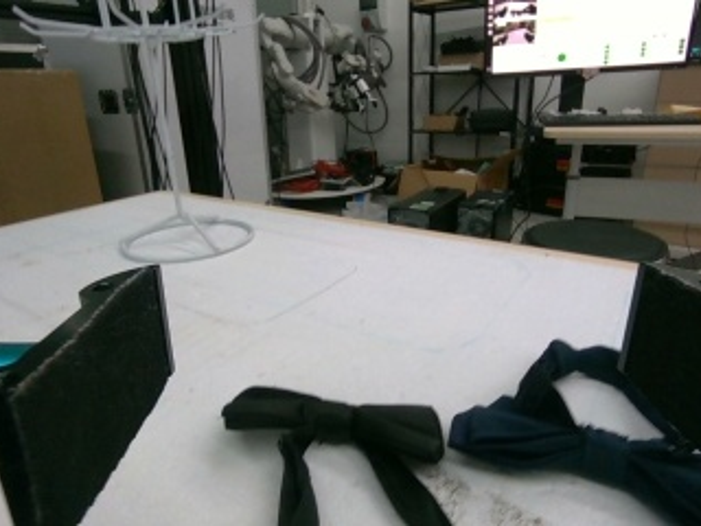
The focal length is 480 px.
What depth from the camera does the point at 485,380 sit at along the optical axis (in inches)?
10.18

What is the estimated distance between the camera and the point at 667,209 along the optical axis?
5.456 feet

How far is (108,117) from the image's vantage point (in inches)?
85.04

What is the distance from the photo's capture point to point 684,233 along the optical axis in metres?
2.152

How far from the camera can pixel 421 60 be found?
10.729ft

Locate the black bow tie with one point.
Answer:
(338, 421)

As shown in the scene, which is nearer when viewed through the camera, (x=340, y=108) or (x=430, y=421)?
(x=430, y=421)

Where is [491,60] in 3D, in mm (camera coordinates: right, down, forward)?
(480, -690, 1619)

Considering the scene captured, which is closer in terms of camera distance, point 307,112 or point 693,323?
point 693,323

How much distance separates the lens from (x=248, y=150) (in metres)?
2.650

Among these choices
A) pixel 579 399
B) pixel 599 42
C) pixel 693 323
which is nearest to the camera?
pixel 693 323

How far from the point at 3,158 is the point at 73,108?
346mm

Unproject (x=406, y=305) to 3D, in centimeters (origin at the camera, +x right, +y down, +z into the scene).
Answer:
(4.0, 3.1, 34.6)

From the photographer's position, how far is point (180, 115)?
1.346 metres

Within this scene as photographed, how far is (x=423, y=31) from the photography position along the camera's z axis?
321.2 centimetres

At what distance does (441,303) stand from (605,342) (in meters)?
0.108

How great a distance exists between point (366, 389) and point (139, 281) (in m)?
0.189

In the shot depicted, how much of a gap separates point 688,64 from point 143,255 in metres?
1.704
